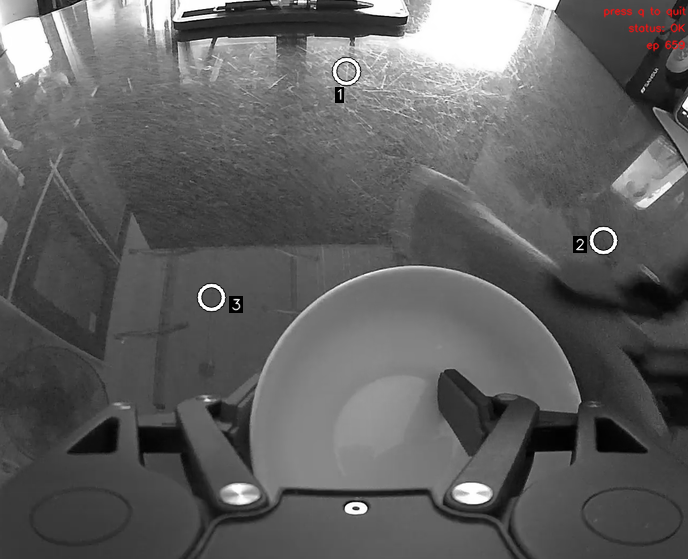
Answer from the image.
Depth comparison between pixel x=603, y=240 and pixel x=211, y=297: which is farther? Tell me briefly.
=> Pixel x=603, y=240, by depth.
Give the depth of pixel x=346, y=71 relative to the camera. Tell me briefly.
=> About 27.3 cm from the camera.
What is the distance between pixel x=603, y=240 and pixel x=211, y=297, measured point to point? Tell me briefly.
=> Roughly 24.6 cm.
